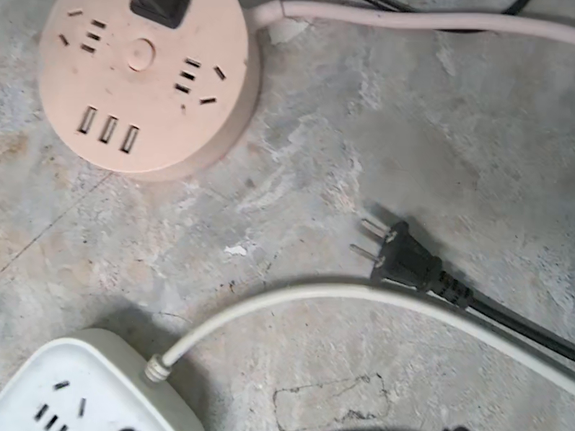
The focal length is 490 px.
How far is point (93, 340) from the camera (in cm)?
22.9
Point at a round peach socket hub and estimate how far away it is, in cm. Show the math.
Location: (147, 91)
Opposite edges: (40, 62), (259, 62)
Apparent size = 259 - 40 = 219 px
Physical size ~ 11.1 cm
Distance = focal length * physical size / apparent size = 490 * 11.1 / 219 = 24.8 cm
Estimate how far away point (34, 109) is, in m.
0.275
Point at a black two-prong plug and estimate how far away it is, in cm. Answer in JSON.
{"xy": [407, 265], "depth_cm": 22.5}
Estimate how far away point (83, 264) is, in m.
0.260
